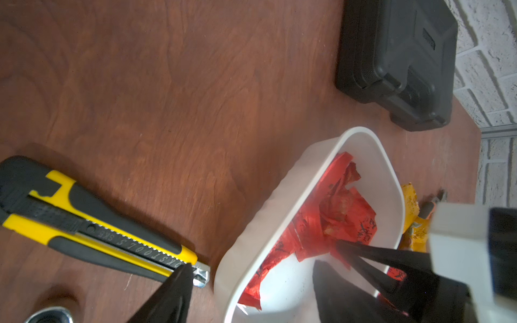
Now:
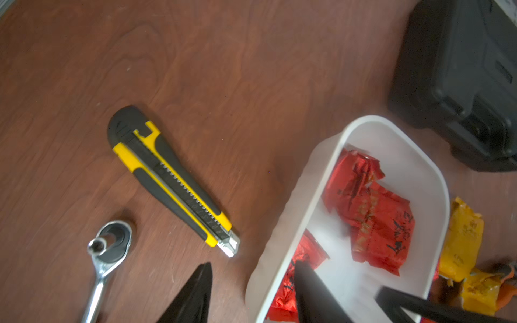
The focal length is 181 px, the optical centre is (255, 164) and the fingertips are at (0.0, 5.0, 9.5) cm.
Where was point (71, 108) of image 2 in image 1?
out of view
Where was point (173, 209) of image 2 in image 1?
[119, 267]
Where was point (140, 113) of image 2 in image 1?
[33, 164]
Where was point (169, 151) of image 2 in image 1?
[94, 201]
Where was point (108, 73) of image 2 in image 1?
out of view
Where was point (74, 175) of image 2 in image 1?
out of view
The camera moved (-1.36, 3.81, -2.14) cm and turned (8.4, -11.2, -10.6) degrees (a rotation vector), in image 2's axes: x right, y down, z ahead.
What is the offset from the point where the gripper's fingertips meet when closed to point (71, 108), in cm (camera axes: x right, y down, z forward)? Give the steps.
Match in image 1: out of view, so can't triangulate
Estimated depth ≈ 16.3 cm
Right of the camera ≈ -16.6 cm
Down from the camera ≈ -4.8 cm
From the fingertips = (right, down, depth) - fingertips = (-16.6, -4.8, 16.3) - (0.0, 5.0, 9.5) = (-16.6, -9.8, 6.8) cm
Would the fingertips close on that exact spot? no
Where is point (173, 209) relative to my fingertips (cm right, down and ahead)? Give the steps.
Match in image 1: (119, 267)
Lens distortion: small
Without the rotation = (119, 267) rotated by (-8.4, 11.2, 10.6) degrees = (142, 265)
Parallax in y = 265 - 209 = 56 px
Pixels from centre = 265 - 164 = 101 px
Depth = (focal length × move down - pixels from centre × move ahead) / parallax = (181 × 3.81 - 101 × (-2.14)) / 56 = (689.61 - (-216.14)) / 56 = 905.75 / 56 = 16.2 cm
Right of the camera ≈ -7.3 cm
Down from the camera ≈ 3.8 cm
From the fingertips = (right, down, depth) - fingertips = (-7.3, 3.8, 16.2) - (0.0, 5.0, 9.5) = (-7.3, -1.2, 6.7) cm
Would the fingertips close on that exact spot? no
